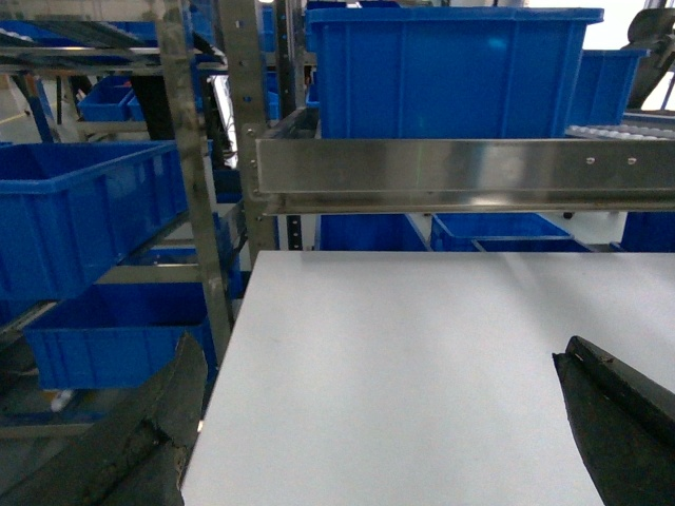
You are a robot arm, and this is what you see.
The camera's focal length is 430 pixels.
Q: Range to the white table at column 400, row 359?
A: 46.0cm
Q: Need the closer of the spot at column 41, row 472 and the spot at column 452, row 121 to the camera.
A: the spot at column 41, row 472
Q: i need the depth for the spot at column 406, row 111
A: 54.6cm
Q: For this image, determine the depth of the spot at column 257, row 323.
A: 51.3cm
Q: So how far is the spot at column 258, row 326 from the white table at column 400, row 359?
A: 17.2cm
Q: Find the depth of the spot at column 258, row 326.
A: 50.9cm
